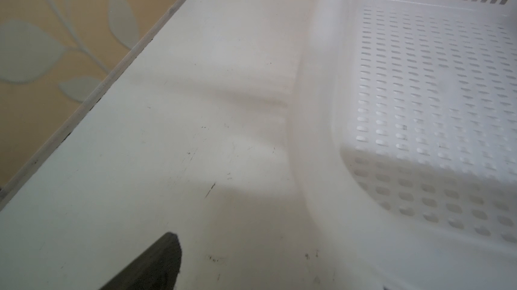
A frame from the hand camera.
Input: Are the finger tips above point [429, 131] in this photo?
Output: no
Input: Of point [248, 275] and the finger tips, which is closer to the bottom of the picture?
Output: point [248, 275]
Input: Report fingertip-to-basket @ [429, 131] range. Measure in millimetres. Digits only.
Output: 161
